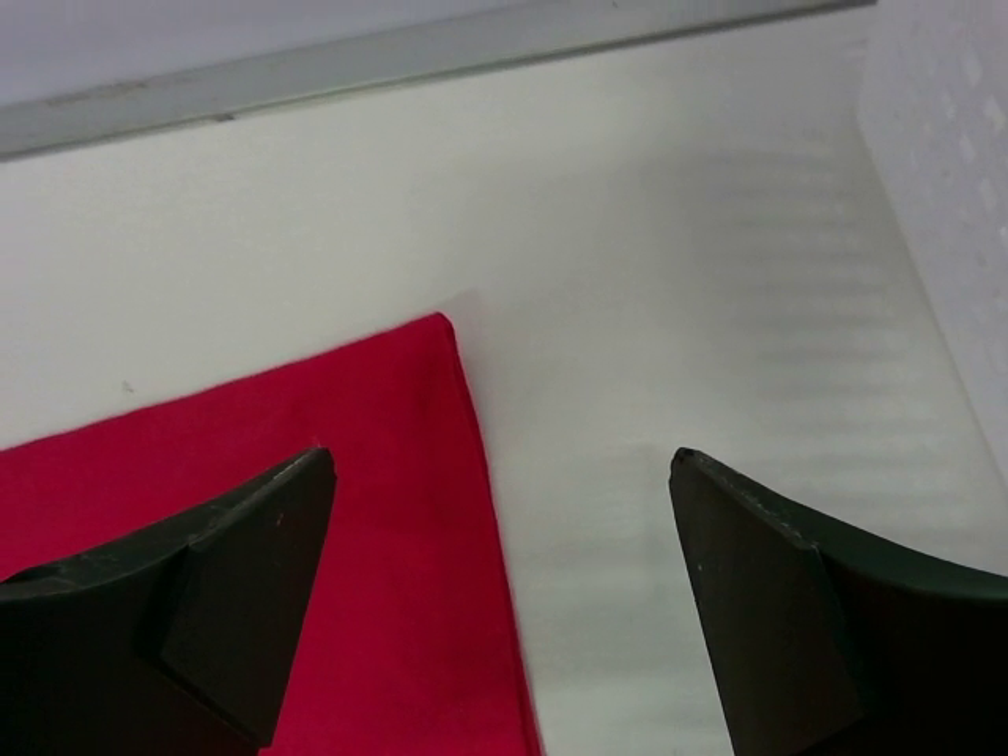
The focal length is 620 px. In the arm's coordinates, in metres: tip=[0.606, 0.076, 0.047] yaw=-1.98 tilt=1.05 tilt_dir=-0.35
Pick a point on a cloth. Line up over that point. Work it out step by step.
Cloth: pixel (407, 665)
Where the gripper would land: (513, 469)
Offset right in the picture ≈ -0.031 m
Offset up in the picture ≈ -0.056 m
Picture right, in the arm's axes = (cos(yaw), sin(yaw)) = (cos(-1.98), sin(-1.98)) = (-0.398, -0.917)
Picture up, in the arm's axes = (-sin(yaw), cos(yaw)) = (0.917, -0.398)
Move = offset right · picture right + offset up · picture up = -0.031 · (-0.398, -0.917) + (-0.056) · (0.917, -0.398) = (-0.039, 0.051) m
Goal = tip + move = (0.606, 0.076) + (-0.039, 0.051) = (0.567, 0.127) m
Length of the move = √((-0.039)² + 0.051²) = 0.064 m
Lined up before the move (within 0.02 m)? 0.064 ≥ 0.02, so no
